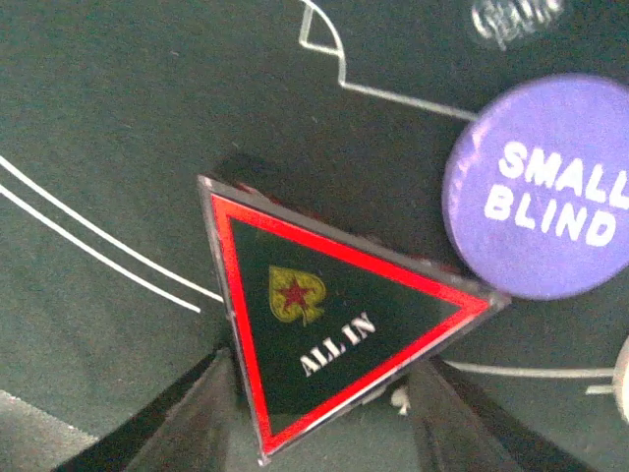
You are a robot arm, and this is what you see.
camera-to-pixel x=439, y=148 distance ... 8.2cm
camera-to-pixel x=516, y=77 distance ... 7.8cm
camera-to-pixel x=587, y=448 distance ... 10.1cm
